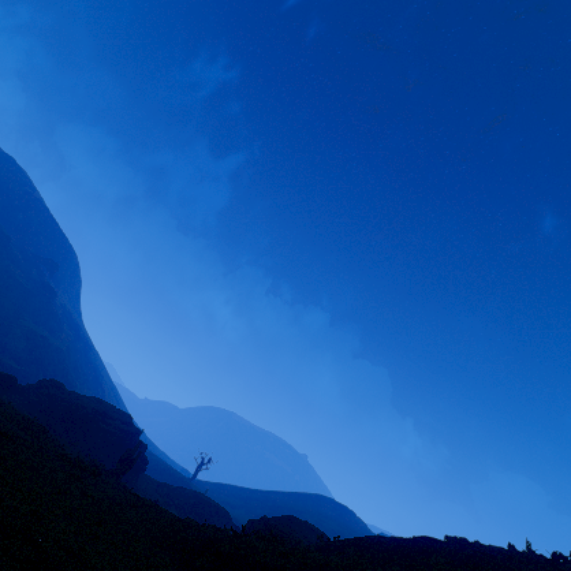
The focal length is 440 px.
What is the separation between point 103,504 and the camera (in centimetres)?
1314

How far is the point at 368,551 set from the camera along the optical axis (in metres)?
14.8

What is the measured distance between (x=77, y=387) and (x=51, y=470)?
249ft

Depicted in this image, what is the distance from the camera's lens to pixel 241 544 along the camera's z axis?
12449mm

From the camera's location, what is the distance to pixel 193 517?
48.8 m

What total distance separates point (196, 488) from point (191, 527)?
70356mm

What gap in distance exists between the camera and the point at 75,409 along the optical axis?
139 feet

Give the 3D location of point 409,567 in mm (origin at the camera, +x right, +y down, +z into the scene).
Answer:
(3127, 7074, 12388)

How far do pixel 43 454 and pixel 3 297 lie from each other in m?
74.4

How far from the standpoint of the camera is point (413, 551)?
14.4 metres

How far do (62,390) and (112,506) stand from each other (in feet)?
125

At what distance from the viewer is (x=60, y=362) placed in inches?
3114

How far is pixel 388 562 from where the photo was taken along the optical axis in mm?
13654

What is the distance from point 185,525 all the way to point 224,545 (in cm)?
345

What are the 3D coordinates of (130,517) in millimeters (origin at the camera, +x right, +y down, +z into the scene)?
(-4730, 6891, 14055)

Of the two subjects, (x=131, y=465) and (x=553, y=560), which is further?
(x=131, y=465)

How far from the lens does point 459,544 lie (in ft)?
50.3

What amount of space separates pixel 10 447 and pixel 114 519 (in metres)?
3.40

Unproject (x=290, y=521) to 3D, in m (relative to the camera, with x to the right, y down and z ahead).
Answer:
(0.25, 15.60, 31.90)
